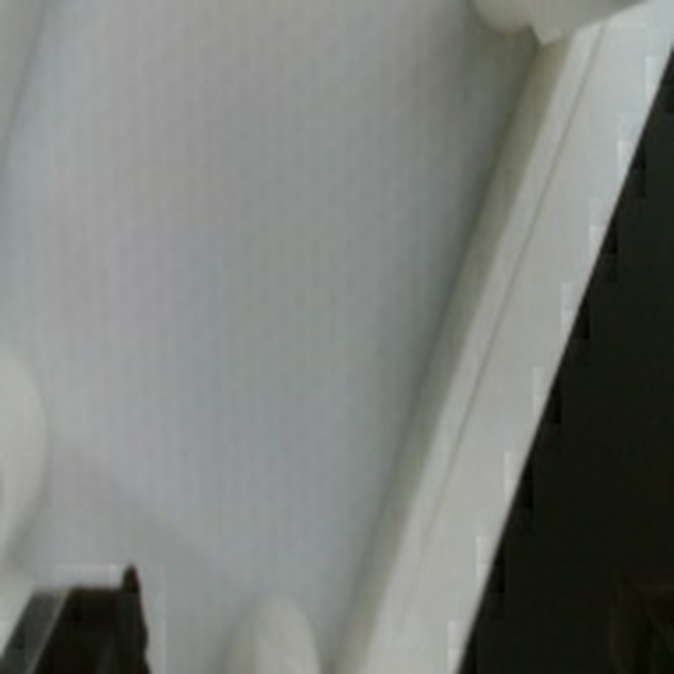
Query: Report the depth value at the spot at pixel 315,418.
Result: Around 195 mm.
Query: Can you tell if the spot at pixel 527,516 is more than 150 mm away from the camera?
Result: Yes.
Query: what is distance between the spot at pixel 474,202 and the spot at pixel 418,195
Result: Around 20 mm.
